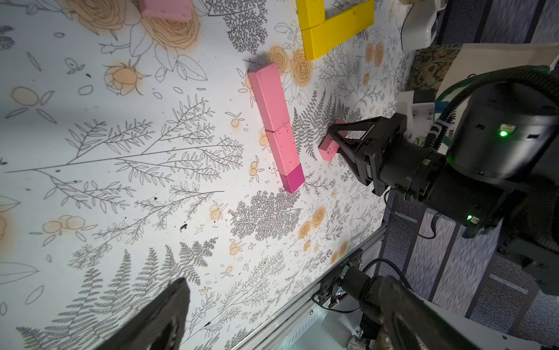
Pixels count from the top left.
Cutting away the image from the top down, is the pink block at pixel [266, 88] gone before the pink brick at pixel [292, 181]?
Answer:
yes
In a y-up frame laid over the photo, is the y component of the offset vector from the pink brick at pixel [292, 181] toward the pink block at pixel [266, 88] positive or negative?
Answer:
positive
